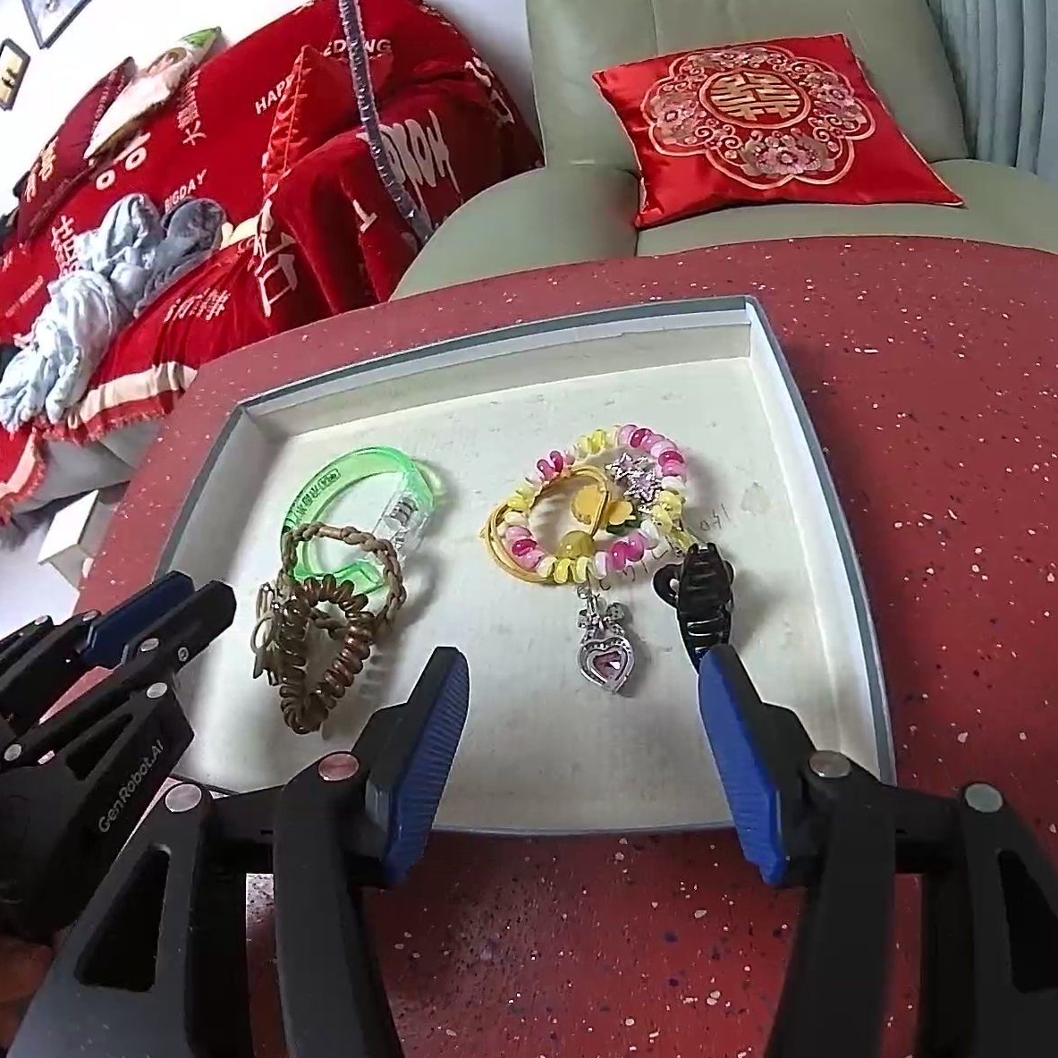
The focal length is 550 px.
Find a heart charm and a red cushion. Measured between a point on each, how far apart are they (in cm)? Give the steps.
Heart charm: at (607, 655), depth ≈ 17.7 cm
Red cushion: at (766, 119), depth ≈ 51.5 cm
Difference in the image plane ≈ 58.2 cm
Depth difference = 51.5 - 17.7 = 33.8 cm
Total distance = sqrt(difference in the image plane^2 + depth difference^2) = sqrt(58.2^2 + 33.8^2) = 67.3 cm
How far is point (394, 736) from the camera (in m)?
0.09
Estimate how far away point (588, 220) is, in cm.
57.1
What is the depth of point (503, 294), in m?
0.34
